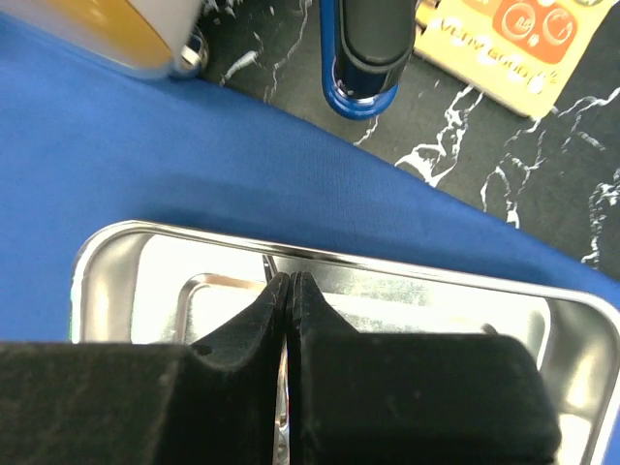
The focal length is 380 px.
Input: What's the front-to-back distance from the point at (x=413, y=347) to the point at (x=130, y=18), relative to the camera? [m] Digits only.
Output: 0.042
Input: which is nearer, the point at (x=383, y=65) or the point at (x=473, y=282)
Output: point at (x=383, y=65)
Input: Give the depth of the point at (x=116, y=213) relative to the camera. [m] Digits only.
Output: 0.196
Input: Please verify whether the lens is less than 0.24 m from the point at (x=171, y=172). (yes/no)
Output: yes
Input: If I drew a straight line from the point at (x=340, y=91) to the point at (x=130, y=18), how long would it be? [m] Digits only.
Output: 0.122
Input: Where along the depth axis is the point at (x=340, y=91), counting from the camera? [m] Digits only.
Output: 0.183
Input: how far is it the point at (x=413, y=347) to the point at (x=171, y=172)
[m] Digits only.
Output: 0.182
